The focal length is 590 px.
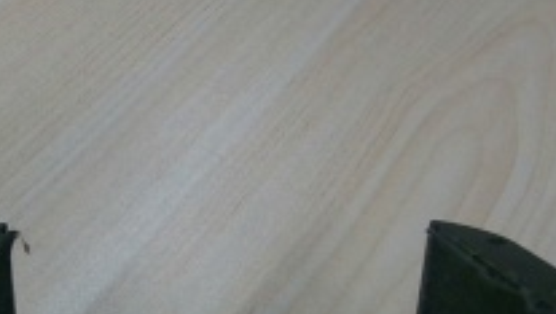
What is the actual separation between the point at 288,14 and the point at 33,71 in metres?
0.076

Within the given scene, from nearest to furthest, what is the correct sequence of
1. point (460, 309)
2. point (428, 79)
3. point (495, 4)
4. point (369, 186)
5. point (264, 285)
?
point (460, 309) → point (264, 285) → point (369, 186) → point (428, 79) → point (495, 4)

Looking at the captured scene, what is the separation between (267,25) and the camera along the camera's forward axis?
0.578 ft

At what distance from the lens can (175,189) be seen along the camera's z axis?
138 mm

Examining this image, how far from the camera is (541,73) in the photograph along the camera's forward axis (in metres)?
0.185

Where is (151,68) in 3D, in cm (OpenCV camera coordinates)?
(-3.5, -2.4, 15.8)

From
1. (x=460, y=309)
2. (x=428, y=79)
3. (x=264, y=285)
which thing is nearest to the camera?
(x=460, y=309)

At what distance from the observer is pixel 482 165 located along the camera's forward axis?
0.161 m

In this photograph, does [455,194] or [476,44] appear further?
[476,44]

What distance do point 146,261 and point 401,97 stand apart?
0.085 meters

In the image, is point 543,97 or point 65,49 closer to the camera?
point 65,49

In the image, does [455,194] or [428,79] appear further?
[428,79]

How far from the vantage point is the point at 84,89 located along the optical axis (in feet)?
0.491

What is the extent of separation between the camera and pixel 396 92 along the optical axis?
0.559 feet

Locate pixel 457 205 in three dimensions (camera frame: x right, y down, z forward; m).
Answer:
(0.043, 0.012, 0.152)

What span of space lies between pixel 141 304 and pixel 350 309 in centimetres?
4.6

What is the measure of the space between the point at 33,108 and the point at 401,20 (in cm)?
11.1

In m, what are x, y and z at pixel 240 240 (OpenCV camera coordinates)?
(-0.009, 0.019, 0.134)

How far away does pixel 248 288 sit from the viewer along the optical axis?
12.8 cm

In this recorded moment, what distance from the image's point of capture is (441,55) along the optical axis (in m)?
0.182

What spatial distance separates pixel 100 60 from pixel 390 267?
0.092 m

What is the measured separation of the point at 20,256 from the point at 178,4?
0.090 meters

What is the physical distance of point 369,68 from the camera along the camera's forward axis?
0.174 meters
